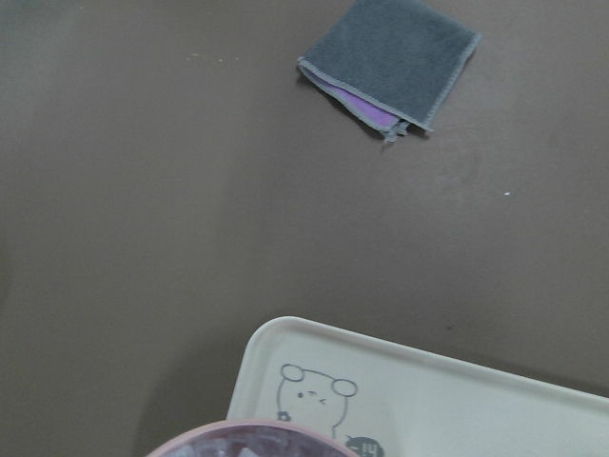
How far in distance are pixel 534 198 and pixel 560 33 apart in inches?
6.44

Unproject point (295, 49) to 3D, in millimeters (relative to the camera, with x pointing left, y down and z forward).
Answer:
(10, -172, 425)

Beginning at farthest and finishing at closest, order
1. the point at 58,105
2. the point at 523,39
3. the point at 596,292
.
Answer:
1. the point at 58,105
2. the point at 523,39
3. the point at 596,292

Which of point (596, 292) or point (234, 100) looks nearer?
point (596, 292)

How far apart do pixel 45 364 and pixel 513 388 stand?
0.375 m

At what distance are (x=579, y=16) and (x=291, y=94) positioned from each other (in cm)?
27.4

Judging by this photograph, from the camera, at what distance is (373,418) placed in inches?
12.99

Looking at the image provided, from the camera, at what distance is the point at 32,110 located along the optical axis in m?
0.438

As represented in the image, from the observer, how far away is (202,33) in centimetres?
44.1

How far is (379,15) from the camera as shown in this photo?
416mm

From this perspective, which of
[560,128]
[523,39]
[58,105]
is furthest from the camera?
[58,105]

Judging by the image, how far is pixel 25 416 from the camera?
35.8 cm

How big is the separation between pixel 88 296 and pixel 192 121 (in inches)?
7.21

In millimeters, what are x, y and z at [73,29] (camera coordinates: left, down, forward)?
(243, -208, 460)

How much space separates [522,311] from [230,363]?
233 millimetres

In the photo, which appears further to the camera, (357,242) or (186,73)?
(186,73)

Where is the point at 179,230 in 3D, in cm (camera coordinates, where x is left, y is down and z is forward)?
(11.1, 0.3, 38.8)

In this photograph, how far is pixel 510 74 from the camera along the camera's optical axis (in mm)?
394

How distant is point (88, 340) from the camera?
37.0cm

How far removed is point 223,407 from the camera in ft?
1.131

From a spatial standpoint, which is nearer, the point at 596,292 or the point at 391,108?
the point at 596,292

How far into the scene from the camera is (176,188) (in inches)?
15.73

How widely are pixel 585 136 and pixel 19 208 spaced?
20.07 inches
